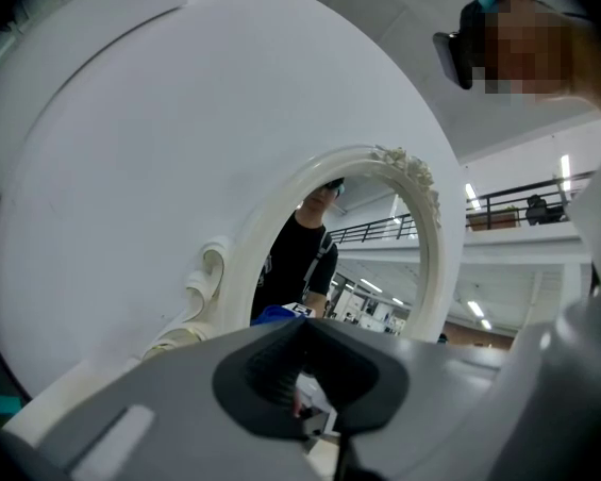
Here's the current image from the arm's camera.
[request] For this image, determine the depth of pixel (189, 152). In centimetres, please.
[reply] 22.8 cm
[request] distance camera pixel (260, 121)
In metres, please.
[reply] 0.262 m
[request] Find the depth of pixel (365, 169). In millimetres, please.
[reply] 314 mm
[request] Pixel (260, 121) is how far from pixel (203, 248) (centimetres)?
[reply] 25.3 cm
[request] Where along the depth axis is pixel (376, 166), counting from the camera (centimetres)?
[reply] 31.6 cm
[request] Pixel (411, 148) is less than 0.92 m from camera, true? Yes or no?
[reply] yes
